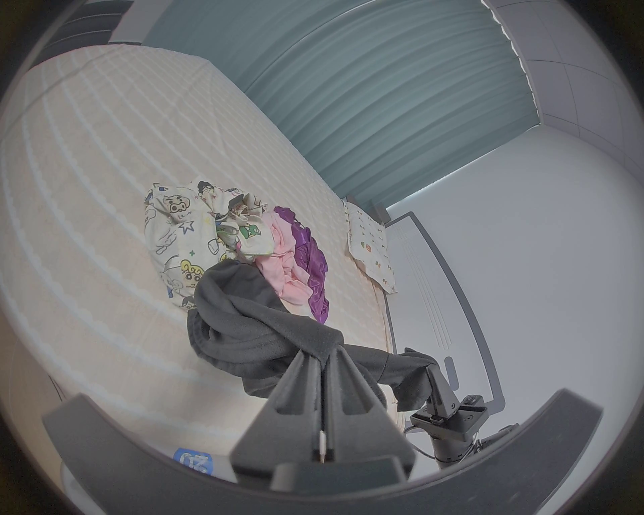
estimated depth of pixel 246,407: 223 mm
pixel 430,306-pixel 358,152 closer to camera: Pixel 430,306
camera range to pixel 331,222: 937 mm
